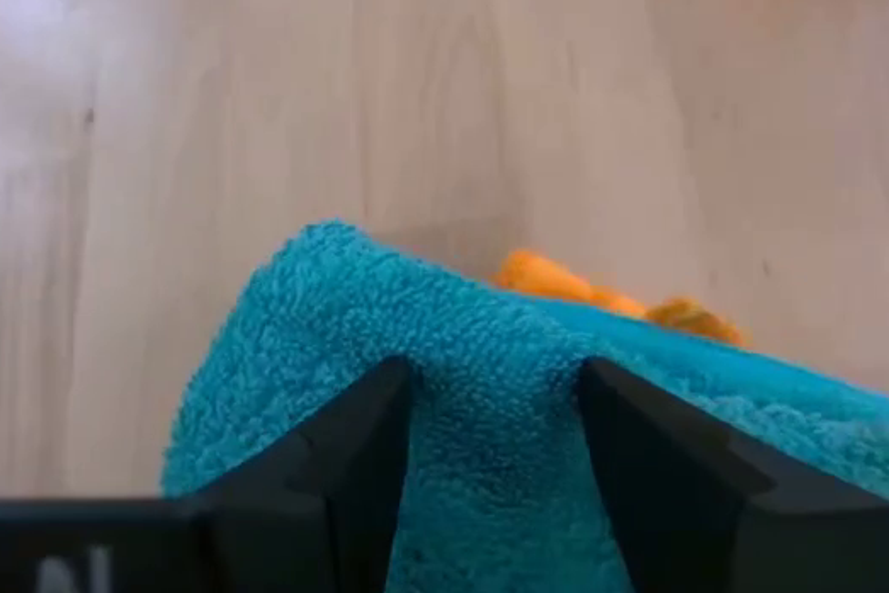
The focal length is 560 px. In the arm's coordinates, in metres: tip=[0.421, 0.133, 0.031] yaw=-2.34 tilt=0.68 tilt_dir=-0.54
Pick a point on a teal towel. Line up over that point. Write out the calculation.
Teal towel: at (345, 303)
Spot straight below the gripper: (503, 388)
Error right in the picture: about -0.032 m
Error up in the picture: about 0.017 m
Picture right, in the arm's axes = (cos(yaw), sin(yaw)) = (cos(-2.34), sin(-2.34)) = (-0.696, -0.718)
Picture up, in the arm's axes = (-sin(yaw), cos(yaw)) = (0.718, -0.696)
Move = error right * picture right + error up * picture up = -0.032 * (-0.696, -0.718) + 0.017 * (0.718, -0.696) = (0.034, 0.011) m
Target = tip + move = (0.421, 0.133) + (0.034, 0.011) = (0.455, 0.144) m
Length of the move = sqrt(0.034^2 + 0.011^2) = 0.036 m
Lined up before moving (within 0.02 m)? 0.036 >= 0.02, so no
